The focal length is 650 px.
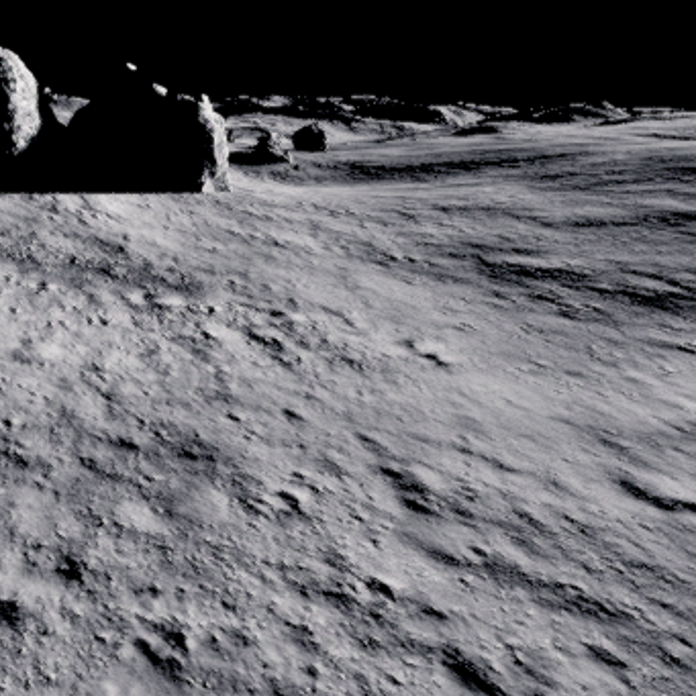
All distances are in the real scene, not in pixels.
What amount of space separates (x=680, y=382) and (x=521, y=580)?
11.2 meters

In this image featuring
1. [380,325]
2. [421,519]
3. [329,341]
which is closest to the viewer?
[421,519]

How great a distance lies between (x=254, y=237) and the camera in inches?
1293

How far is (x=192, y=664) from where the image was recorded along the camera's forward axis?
797 centimetres

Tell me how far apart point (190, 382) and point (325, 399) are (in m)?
3.49

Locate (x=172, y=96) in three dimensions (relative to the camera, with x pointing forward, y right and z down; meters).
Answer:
(40.57, -11.10, -15.53)

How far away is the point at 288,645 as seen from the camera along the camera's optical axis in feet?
28.1

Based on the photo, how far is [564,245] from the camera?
35393 mm

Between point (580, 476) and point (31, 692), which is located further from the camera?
point (580, 476)

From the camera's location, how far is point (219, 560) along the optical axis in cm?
1000

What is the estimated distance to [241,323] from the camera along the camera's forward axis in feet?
70.1

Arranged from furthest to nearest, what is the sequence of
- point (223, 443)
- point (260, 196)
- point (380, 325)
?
point (260, 196) > point (380, 325) > point (223, 443)

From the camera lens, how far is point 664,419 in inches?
672

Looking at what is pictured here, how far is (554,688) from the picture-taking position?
8.59 metres

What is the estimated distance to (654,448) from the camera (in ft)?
51.1

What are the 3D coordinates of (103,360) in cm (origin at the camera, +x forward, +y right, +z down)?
(1695, -667, 33)

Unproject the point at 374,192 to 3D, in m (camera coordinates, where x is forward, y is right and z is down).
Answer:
(55.83, 1.80, -12.68)

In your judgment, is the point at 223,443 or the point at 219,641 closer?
the point at 219,641

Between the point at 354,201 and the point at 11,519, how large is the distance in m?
39.9

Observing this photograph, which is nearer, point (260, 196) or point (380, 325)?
point (380, 325)

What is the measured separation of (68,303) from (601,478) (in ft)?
54.0

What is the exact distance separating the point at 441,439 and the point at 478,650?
640 cm

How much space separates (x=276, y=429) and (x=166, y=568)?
537 centimetres
